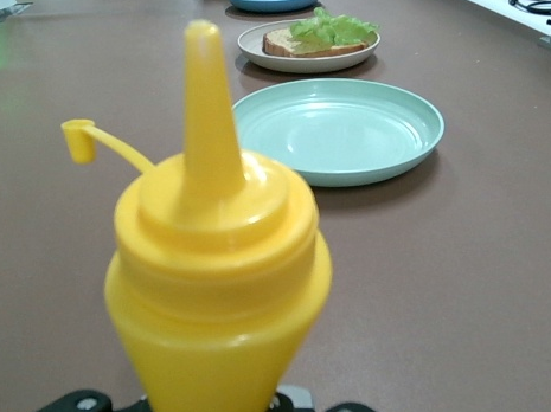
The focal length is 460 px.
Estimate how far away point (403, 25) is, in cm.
77.3
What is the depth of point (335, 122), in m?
0.46
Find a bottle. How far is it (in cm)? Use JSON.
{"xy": [215, 270], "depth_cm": 7.3}
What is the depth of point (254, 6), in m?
0.87
